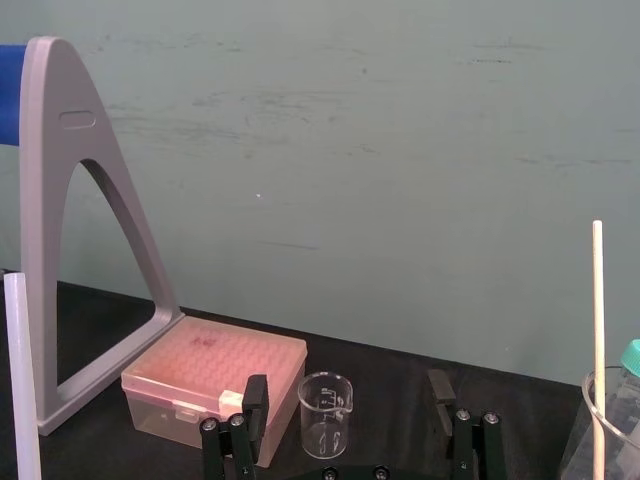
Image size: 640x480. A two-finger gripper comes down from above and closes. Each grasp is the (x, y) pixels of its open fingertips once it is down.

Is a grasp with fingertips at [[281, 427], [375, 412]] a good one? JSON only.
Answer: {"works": false, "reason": "blocked"}

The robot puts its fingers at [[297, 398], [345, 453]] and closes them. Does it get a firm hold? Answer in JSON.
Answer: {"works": false, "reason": "blocked"}

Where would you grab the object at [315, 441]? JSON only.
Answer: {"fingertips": [[324, 470], [358, 392]]}

